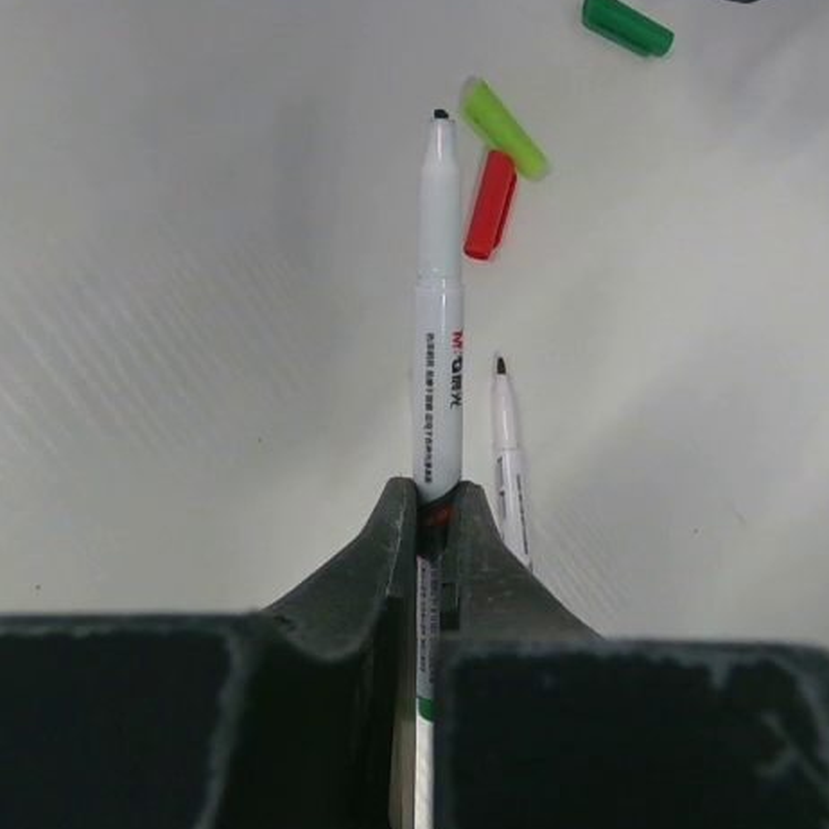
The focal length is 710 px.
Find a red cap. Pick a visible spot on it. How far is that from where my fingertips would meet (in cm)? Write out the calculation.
Where the fingertips would meet: pixel (477, 504), depth: about 14.9 cm
Red cap: pixel (499, 176), depth: about 27.3 cm
Forward = object depth - fingertip depth = 27.3 - 14.9 = 12.4 cm
Right of the fingertips: about 1.0 cm
Down from the fingertips: about -11.2 cm
Straight-line distance = sqrt(forward^2 + right^2 + down^2) = sqrt(12.4^2 + 1.0^2 + (-11.2)^2) = 16.7 cm
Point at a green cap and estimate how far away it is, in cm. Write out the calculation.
Location: (483, 110)
Edges: (463, 86), (536, 178)
Size in pixels = sqrt((536 - 463)^2 + (178 - 86)^2) = 117 px
Real size: about 4.7 cm
Depth = focal length * real size / size in pixels = 710 * 4.7 / 117 = 28.5 cm
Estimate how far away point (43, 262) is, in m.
0.233
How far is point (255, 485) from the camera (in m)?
0.248
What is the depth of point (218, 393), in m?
0.246
